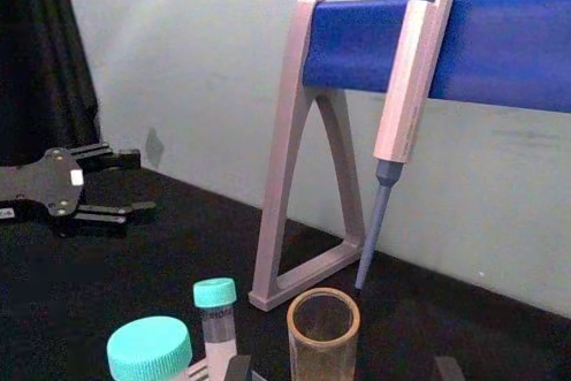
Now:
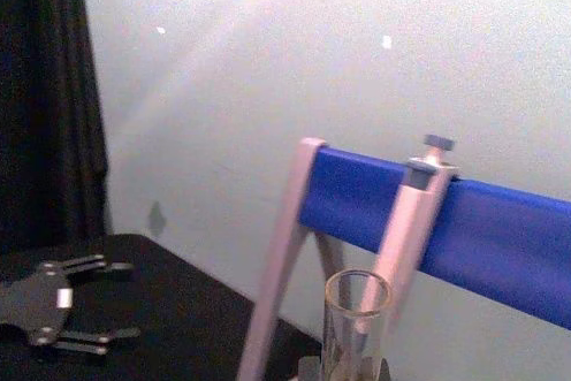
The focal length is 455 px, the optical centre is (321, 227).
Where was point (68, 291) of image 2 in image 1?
[80, 172]
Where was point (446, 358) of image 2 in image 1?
[459, 223]
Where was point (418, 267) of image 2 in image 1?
[428, 94]
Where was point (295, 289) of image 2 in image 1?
[302, 187]
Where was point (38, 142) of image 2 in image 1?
[22, 80]
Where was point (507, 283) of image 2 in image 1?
[523, 85]
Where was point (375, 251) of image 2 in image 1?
[384, 90]
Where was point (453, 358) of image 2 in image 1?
[466, 221]
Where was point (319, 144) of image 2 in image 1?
[316, 0]
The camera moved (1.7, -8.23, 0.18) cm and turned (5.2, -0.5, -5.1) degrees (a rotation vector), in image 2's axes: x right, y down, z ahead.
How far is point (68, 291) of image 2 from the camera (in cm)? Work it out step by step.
Same point in image 1: (80, 172)
Lens distortion: small
Corrected for the turn = (80, 172) rotated by (-5.2, 0.5, 5.1) degrees = (91, 193)
Shift in y = 193 - 291 = -98 px
Pixels from centre = 193 - 227 = -34 px
Depth = (focal length × move down - pixels from centre × move ahead) / shift = (455 × (-8.23) - (-34) × 0.18) / (-98) = (-3744.65 - (-6.12)) / (-98) = -3738.53 / (-98) = 38.1 cm
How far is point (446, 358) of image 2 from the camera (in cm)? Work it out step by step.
Same point in image 1: (459, 223)
Lens distortion: small
Corrected for the turn = (459, 223) rotated by (-5.2, 0.5, 5.1) degrees = (462, 277)
Shift in y = 277 - 358 = -81 px
Pixels from centre = 277 - 227 = 50 px
Depth = (focal length × move down - pixels from centre × move ahead) / shift = (455 × (-8.23) - 50 × 0.18) / (-81) = (-3744.65 - 9) / (-81) = -3753.65 / (-81) = 46.3 cm
